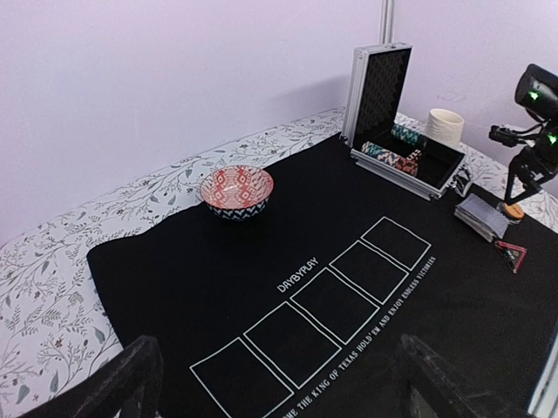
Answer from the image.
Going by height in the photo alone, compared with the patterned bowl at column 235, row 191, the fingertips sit lower.
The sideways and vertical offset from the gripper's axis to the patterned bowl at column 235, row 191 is 7 cm left and 11 cm down.
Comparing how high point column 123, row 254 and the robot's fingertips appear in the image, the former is higher.
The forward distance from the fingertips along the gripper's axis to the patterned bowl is 42 cm.
